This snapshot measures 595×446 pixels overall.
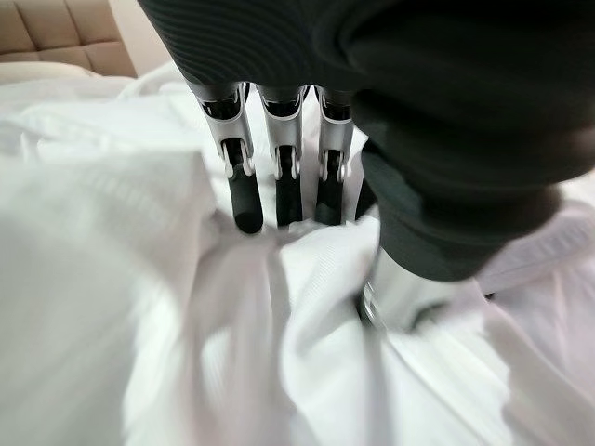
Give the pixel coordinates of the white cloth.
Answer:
(140, 279)

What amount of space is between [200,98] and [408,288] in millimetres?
86

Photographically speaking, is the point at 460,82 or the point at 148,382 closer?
the point at 460,82

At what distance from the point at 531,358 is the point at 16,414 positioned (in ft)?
0.516

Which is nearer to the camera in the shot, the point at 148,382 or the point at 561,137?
the point at 561,137

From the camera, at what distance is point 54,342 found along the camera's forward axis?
9.3 cm

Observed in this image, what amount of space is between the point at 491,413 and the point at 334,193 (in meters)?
0.100

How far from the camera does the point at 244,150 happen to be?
0.387 ft

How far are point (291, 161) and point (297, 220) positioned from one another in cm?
2.9

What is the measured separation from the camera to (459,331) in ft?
0.293

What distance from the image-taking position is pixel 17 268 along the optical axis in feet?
0.332

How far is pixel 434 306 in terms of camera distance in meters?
0.083

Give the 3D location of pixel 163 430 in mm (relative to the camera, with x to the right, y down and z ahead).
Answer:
(-40, 55, 83)

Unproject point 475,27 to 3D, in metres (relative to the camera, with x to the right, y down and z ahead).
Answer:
(0.020, -0.025, 0.034)

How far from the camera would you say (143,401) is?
8.8 centimetres

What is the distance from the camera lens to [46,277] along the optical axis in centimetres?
10.2

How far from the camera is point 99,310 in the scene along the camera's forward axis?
0.099m

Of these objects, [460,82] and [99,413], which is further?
[99,413]
